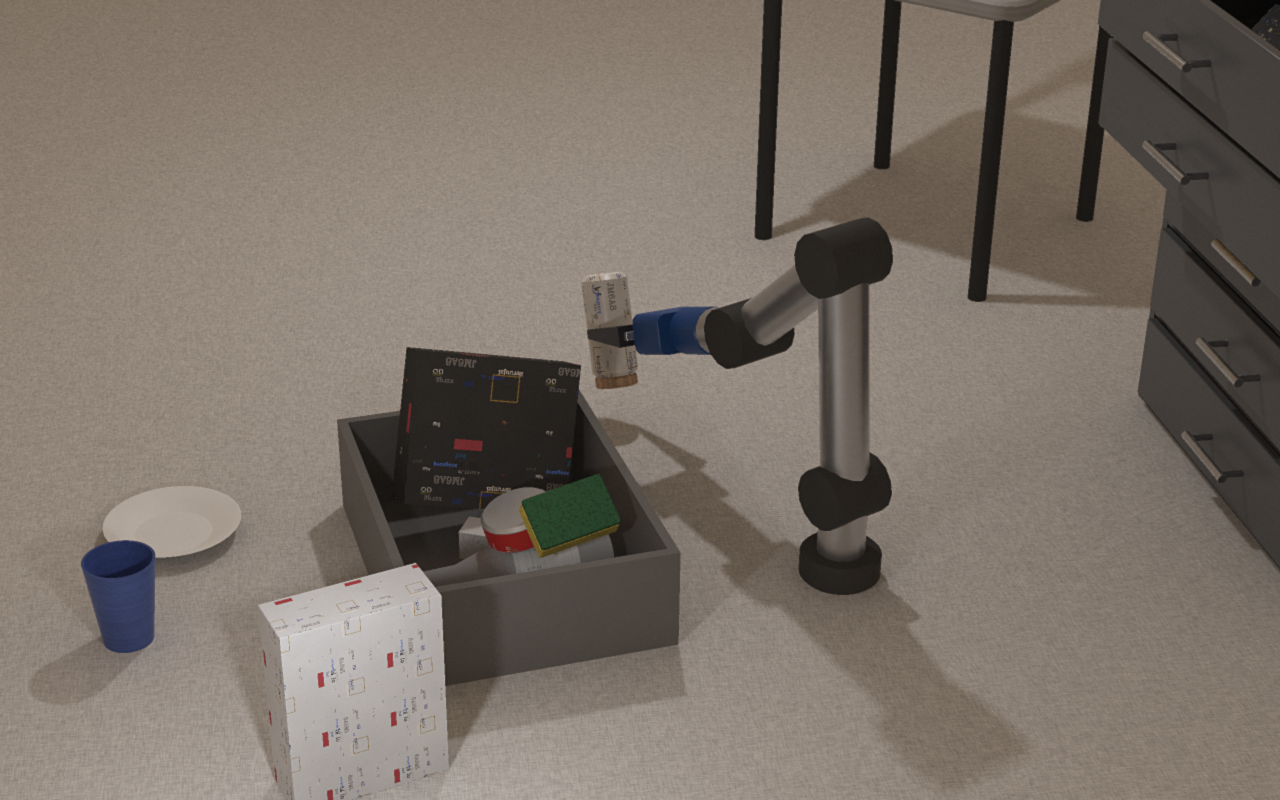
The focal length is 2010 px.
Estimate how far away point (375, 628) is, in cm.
189.8
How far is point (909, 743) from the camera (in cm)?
206.3
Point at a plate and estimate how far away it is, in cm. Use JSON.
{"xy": [174, 519], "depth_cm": 242.6}
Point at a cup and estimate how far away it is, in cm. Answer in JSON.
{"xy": [122, 593], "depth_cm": 214.3}
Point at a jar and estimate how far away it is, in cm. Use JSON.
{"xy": [604, 314], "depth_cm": 258.0}
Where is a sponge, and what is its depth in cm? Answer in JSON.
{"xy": [569, 515], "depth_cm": 220.8}
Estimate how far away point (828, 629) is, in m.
2.24
